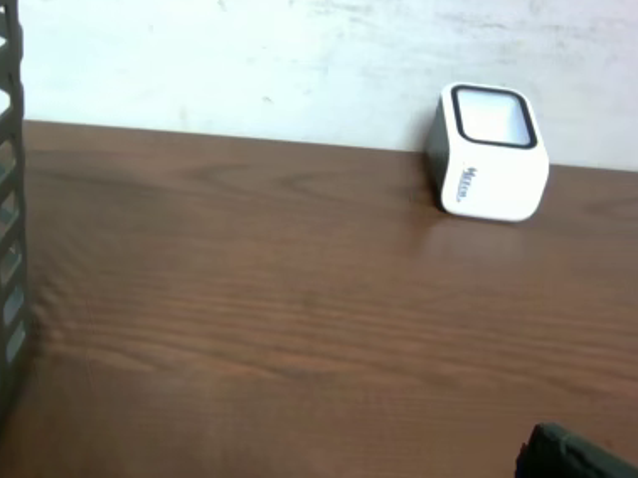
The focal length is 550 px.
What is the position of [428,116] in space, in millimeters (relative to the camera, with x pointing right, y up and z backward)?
(115, 131, -612)

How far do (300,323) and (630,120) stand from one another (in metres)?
0.486

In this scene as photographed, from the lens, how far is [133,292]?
353 millimetres

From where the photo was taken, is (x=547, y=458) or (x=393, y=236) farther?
(x=393, y=236)

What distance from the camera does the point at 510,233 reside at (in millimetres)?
504

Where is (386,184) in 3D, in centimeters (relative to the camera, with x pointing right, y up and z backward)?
(6.3, 5.3, -54.8)

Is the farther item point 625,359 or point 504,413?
point 625,359

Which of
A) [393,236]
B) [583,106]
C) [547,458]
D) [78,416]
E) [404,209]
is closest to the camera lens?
[547,458]

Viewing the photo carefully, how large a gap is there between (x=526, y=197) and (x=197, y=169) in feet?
0.979

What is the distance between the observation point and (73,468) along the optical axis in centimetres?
24.0

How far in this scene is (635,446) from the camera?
0.317 m

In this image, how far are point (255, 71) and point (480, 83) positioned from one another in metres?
0.235

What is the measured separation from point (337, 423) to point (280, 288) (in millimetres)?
117

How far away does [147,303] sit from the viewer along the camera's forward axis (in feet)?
1.134

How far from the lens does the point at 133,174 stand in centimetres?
48.8

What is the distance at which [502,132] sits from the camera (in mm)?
515

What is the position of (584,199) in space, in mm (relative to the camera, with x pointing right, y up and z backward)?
(266, 39, -590)

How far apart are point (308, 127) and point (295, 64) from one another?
6.9 cm

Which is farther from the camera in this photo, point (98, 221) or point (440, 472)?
point (98, 221)

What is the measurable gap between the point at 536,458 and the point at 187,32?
0.530 meters

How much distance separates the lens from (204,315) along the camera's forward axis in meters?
0.346

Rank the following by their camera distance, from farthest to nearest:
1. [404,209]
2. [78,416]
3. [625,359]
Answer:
1. [404,209]
2. [625,359]
3. [78,416]

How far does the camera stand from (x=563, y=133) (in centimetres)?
64.1
